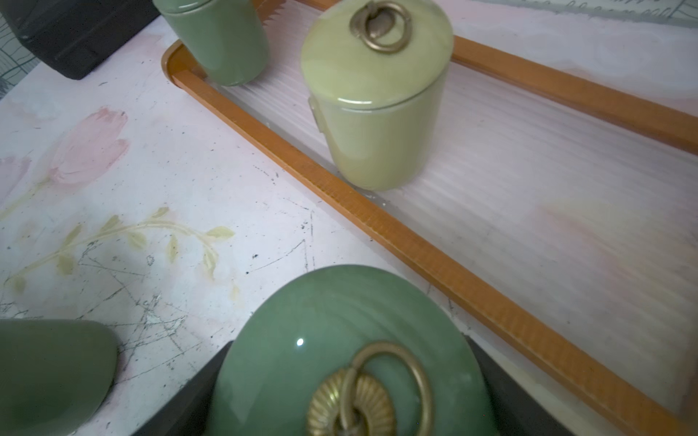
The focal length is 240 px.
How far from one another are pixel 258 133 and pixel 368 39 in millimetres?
144

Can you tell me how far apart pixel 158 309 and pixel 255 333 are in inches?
7.37

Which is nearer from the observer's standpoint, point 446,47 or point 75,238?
point 446,47

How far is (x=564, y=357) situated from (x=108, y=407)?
0.309 meters

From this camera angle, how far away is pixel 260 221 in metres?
0.218

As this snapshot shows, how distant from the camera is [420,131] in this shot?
0.141 metres

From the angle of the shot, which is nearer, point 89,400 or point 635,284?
point 635,284

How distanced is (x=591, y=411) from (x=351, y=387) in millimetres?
167

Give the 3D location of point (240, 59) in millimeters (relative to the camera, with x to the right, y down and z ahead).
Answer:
(-101, -138, 235)

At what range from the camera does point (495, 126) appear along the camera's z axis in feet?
0.667

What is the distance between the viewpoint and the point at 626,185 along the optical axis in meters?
0.172

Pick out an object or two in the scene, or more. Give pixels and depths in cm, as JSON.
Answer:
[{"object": "sage green canister", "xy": [321, 321], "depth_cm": 7.2}]

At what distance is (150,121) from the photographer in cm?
29.3

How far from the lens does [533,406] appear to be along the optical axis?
0.060 meters

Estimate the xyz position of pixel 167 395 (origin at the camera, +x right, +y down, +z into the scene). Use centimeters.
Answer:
(-13.3, 12.7, 18.1)

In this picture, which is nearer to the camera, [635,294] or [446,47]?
[446,47]

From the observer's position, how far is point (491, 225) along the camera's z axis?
17.8cm

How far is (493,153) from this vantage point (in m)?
0.196
